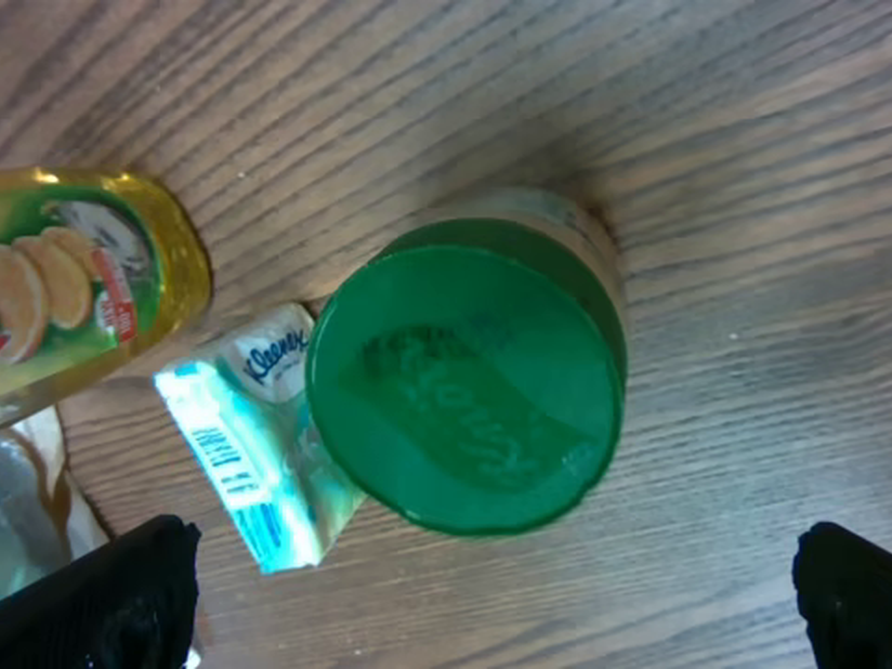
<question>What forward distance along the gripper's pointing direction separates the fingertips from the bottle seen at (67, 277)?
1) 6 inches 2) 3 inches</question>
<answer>2</answer>
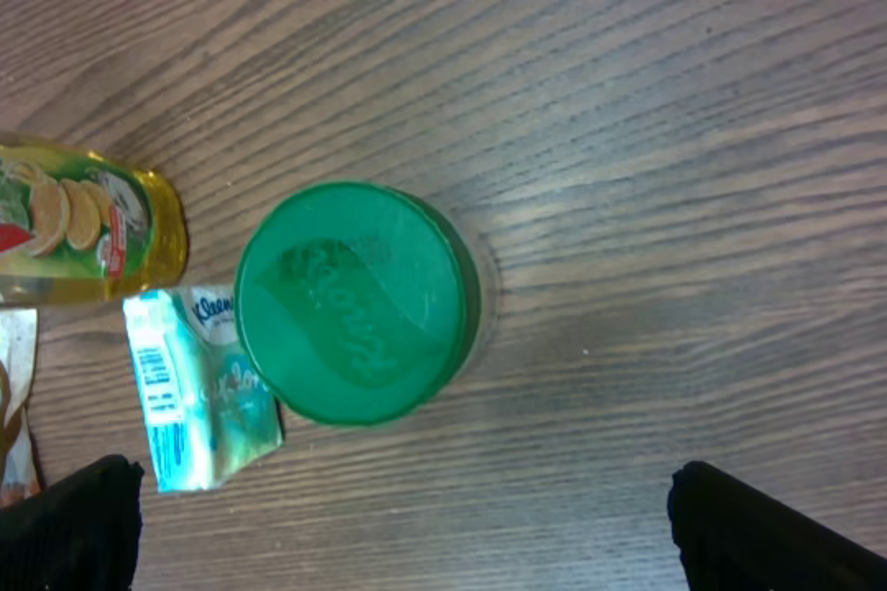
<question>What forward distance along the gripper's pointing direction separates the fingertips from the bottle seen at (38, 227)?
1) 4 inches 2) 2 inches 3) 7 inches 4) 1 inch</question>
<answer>1</answer>
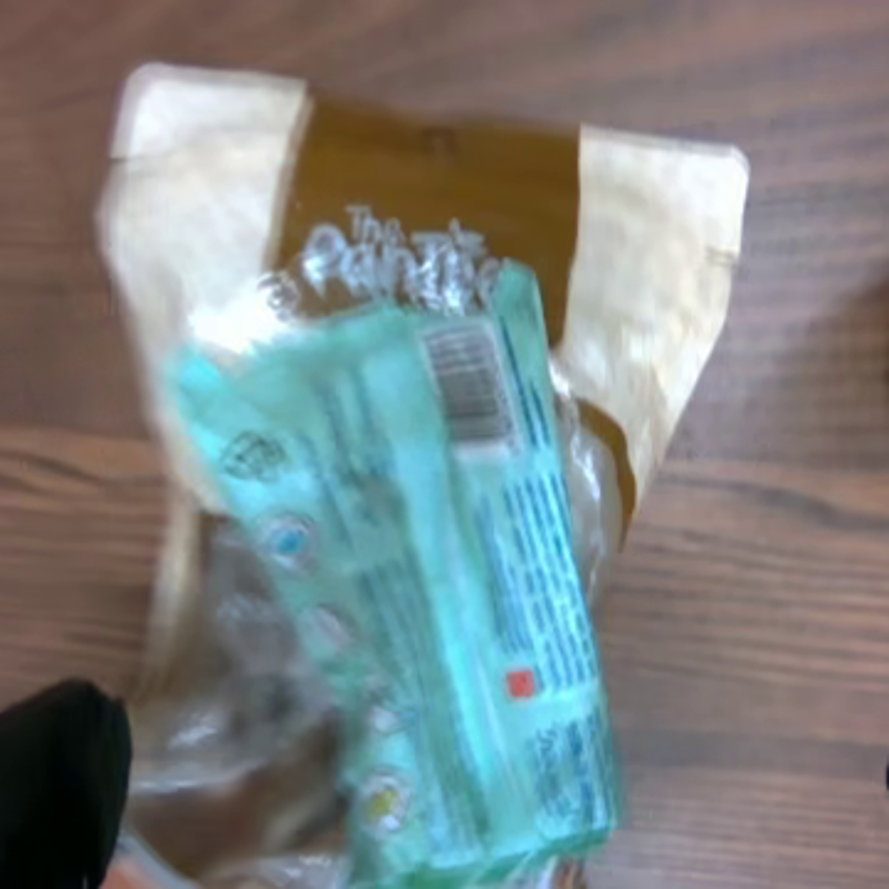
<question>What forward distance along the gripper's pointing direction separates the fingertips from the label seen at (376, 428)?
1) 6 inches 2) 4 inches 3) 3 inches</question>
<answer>3</answer>
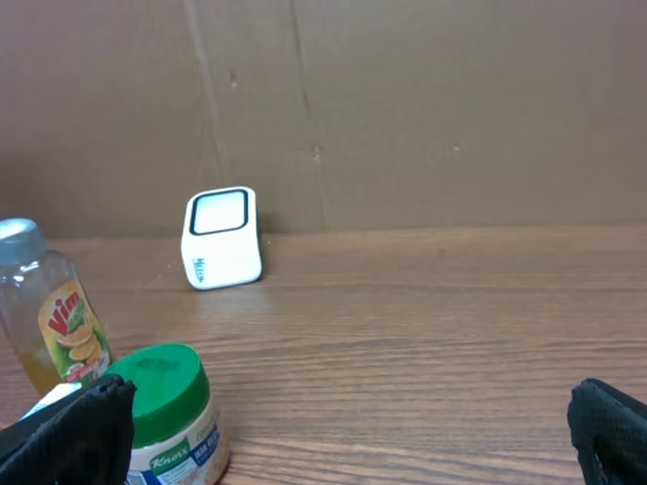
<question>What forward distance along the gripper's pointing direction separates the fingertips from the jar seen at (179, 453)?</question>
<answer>4 inches</answer>
